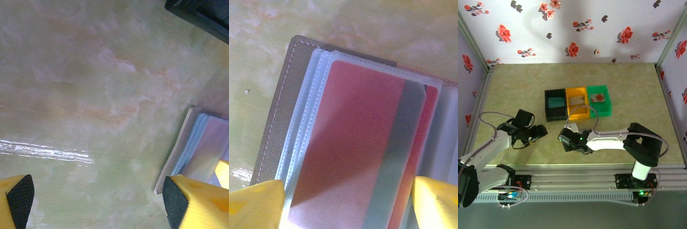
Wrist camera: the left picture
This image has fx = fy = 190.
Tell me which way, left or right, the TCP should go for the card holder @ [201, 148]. Right, no doubt.
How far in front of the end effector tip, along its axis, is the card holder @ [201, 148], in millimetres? About 97 millimetres.
